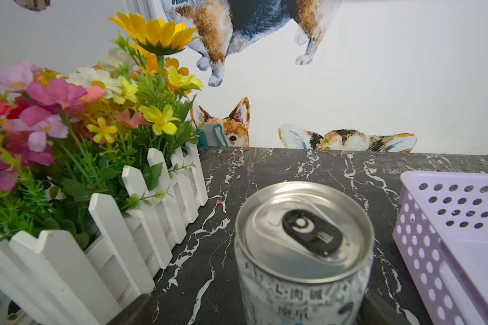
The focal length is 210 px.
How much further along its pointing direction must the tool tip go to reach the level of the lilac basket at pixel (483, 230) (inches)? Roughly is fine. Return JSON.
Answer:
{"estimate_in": 5}
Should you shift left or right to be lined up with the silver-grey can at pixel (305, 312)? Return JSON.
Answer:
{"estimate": "right"}
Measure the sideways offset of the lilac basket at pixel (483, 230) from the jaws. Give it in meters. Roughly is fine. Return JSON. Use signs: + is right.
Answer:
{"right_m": 0.25}
